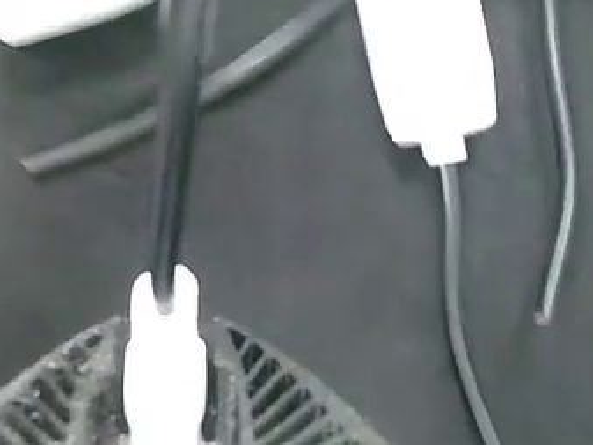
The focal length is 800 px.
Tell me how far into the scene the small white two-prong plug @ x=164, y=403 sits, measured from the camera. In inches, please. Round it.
5 inches
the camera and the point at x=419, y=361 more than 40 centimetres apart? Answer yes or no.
no
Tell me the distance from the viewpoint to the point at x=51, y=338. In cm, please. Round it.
23 centimetres
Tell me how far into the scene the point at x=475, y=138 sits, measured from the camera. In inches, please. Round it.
10 inches
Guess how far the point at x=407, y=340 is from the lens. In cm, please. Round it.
25 centimetres
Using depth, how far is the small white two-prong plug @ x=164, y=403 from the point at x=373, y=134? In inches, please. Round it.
6 inches
